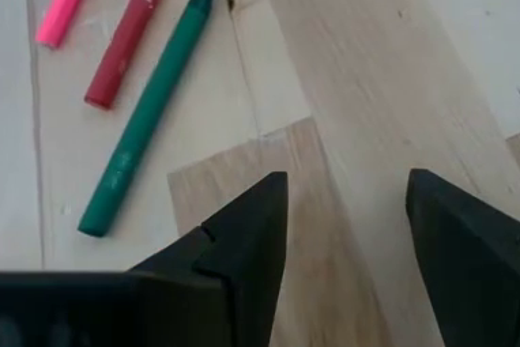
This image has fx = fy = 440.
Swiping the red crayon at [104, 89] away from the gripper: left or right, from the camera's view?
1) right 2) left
2)
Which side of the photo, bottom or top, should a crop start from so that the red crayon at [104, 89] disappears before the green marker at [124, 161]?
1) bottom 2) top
2)
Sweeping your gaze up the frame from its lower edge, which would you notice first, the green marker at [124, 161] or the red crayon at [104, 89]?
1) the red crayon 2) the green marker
2)
